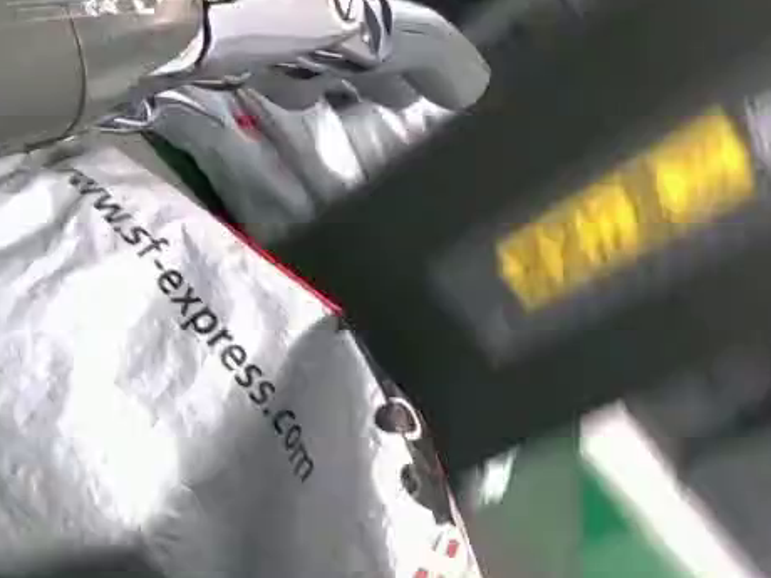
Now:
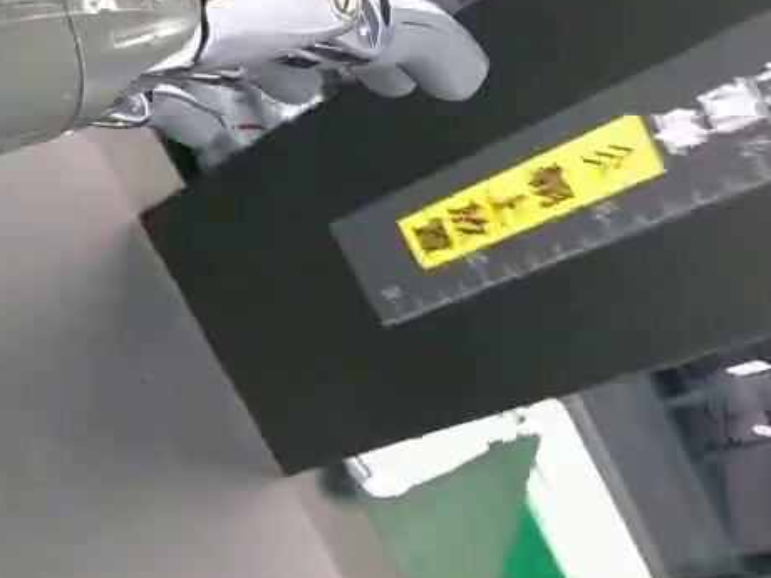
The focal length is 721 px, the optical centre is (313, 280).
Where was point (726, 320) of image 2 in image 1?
out of view
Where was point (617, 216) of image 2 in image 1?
[716, 232]
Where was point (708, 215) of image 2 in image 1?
out of view
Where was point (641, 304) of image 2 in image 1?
[744, 304]
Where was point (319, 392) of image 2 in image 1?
[432, 426]
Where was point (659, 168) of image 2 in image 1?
[753, 185]
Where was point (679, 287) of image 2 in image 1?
out of view
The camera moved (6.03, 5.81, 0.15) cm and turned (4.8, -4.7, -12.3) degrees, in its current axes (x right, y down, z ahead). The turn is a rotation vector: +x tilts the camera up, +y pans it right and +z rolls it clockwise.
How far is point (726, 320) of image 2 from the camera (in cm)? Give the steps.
Match in image 1: out of view, so can't triangulate
Depth: about 23.8 cm
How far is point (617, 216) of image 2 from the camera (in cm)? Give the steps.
Match in image 1: (716, 232)
Lens distortion: small
With the camera's turn undone = (716, 232) rotated by (-4.8, 4.7, 12.3) degrees = (793, 389)
Disparity in x = 793 - 617 = 176 px
Pixels from centre = 793 - 313 = 480 px
Depth = (focal length * move right - pixels from centre * move ahead) / disparity = (721 * 6.03 - 480 * 0.15) / 176 = (4347.63 - 72) / 176 = 4275.63 / 176 = 24.3 cm
